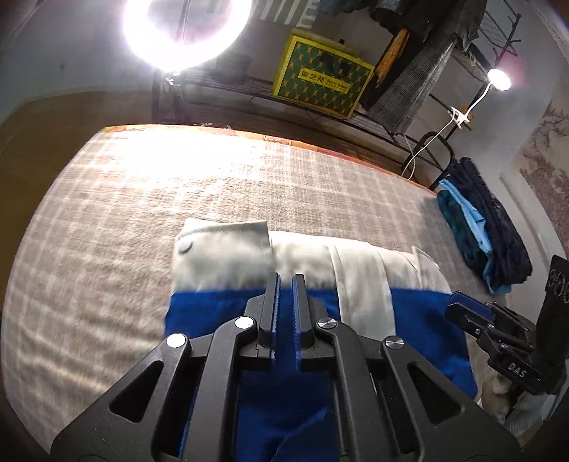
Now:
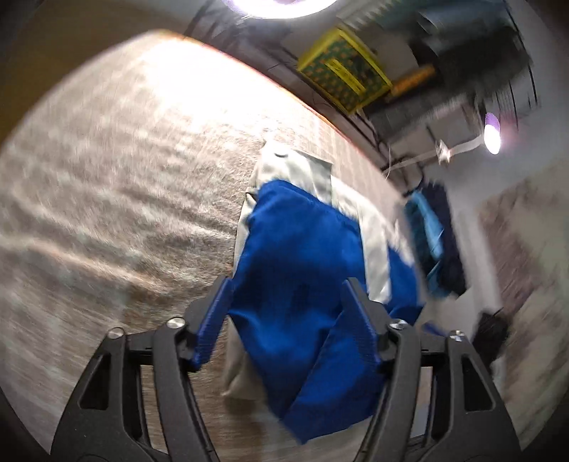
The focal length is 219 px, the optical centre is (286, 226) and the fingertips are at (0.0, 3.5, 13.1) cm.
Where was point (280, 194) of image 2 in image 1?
[176, 314]
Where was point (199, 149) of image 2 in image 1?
[135, 256]
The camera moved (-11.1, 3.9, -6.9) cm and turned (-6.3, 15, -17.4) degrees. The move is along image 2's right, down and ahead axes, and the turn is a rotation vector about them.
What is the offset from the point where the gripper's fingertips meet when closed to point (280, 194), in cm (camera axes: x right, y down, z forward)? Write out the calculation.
In image 1: (176, 314)
Lens distortion: too large to triangulate
Depth ≈ 18.1 cm
Right of the camera = (x - centre x) × depth / focal length = (280 - 286) × 18.1 / 219 = -0.5 cm
Down from the camera = (y - centre y) × depth / focal length = (194 - 226) × 18.1 / 219 = -2.6 cm
Offset = (right, down, depth) - fingertips = (-0.5, -2.6, 18.1) - (0.0, 3.5, 13.1) = (-0.5, -6.1, 5.0) cm
Between the fingers? no
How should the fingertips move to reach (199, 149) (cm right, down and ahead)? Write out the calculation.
In image 1: (135, 256)
Lens distortion: too large to triangulate
Depth ≈ 21.1 cm
Right of the camera ≈ -9.3 cm
Down from the camera ≈ -8.2 cm
Offset = (right, down, depth) - fingertips = (-9.3, -8.2, 21.1) - (0.0, 3.5, 13.1) = (-9.3, -11.7, 8.0) cm
Between the fingers? no
